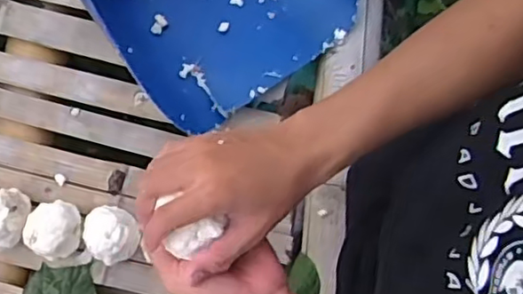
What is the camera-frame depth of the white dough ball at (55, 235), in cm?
76.0
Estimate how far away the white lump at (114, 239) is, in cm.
75.8
